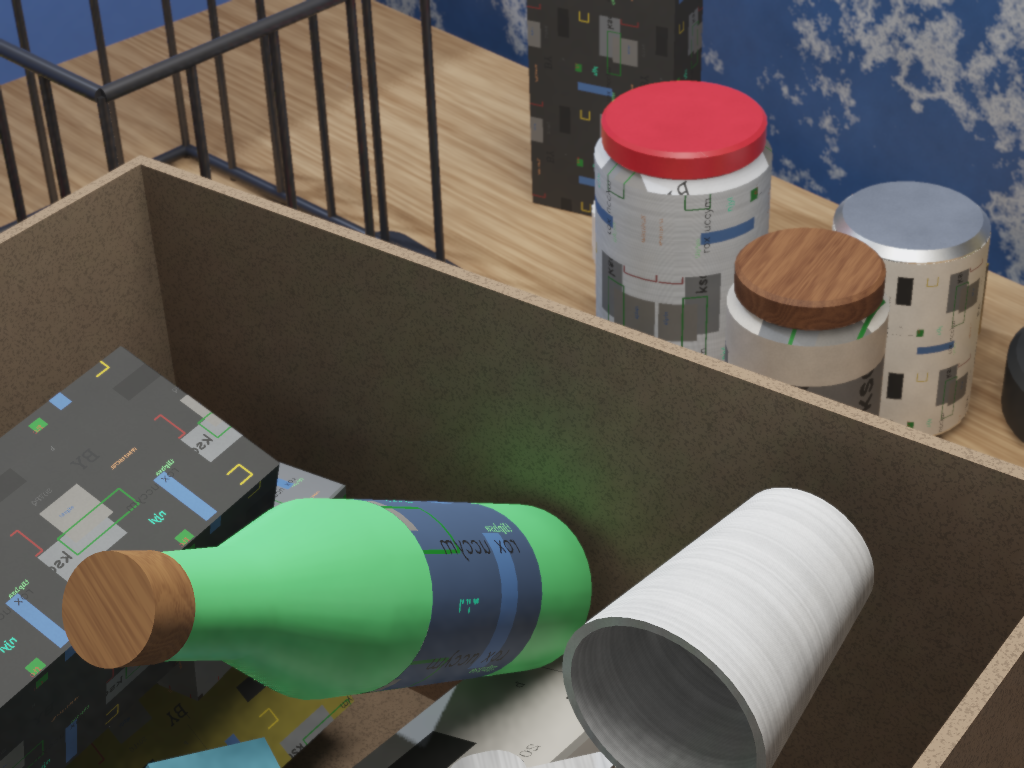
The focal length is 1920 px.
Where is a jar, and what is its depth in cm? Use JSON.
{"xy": [678, 207], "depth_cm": 92.7}
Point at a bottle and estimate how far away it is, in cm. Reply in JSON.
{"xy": [343, 597], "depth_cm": 54.9}
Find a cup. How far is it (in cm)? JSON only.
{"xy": [737, 619], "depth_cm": 53.1}
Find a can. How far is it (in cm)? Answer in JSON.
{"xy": [925, 295], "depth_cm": 89.8}
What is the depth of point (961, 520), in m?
0.589
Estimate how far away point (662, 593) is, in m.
0.538
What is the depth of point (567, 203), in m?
1.146
